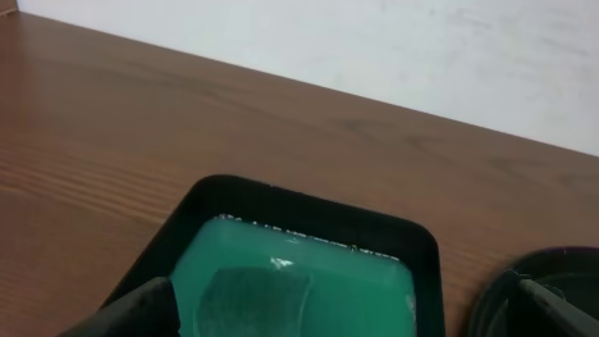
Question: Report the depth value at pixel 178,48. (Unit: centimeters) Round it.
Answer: 62 cm

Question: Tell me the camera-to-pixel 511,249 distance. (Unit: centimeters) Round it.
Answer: 38 cm

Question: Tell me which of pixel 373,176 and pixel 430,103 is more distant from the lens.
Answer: Pixel 430,103

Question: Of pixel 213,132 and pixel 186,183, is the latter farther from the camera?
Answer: Nope

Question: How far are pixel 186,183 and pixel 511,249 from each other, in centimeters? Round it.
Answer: 31 cm

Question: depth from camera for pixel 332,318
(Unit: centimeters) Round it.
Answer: 28 cm

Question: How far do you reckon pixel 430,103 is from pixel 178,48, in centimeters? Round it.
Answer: 38 cm

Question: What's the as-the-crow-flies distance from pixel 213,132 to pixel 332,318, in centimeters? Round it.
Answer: 25 cm

